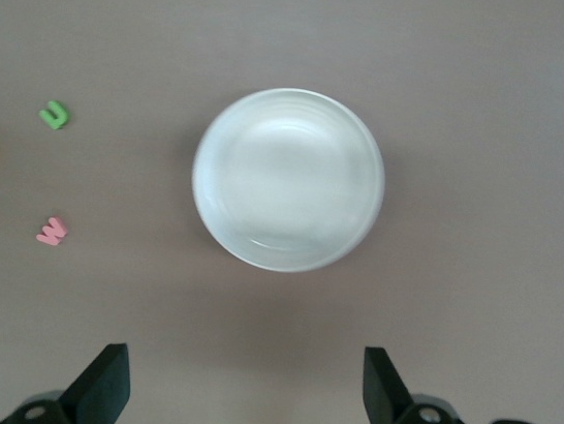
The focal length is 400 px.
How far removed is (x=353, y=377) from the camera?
0.523 meters

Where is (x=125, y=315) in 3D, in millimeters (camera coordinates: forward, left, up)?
(500, 197, -131)

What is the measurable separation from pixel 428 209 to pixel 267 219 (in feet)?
0.603

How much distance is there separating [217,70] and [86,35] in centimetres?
13.8

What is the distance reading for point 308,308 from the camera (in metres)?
0.494

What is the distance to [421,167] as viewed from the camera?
1.451ft

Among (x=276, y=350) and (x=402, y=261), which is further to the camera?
(x=276, y=350)

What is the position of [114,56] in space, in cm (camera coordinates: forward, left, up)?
(40.9, 17.4, 16.1)

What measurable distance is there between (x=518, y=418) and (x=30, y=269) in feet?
2.168

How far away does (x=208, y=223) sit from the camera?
0.440 m

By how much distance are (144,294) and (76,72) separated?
26.3 cm

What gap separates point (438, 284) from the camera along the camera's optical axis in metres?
0.484

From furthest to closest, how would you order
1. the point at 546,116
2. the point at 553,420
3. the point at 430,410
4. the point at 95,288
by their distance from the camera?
the point at 553,420 > the point at 95,288 > the point at 546,116 > the point at 430,410

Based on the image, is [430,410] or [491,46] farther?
[491,46]

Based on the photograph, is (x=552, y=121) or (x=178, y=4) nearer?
(x=178, y=4)

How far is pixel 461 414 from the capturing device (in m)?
0.539

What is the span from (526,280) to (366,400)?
1.402ft

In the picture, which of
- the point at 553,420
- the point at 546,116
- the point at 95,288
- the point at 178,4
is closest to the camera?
the point at 178,4

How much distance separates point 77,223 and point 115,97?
15.5cm

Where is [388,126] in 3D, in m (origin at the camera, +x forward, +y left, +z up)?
(0.429, -0.115, 0.091)

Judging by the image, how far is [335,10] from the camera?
0.396m

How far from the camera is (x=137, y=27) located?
400 mm

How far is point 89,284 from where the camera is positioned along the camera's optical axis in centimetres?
48.7
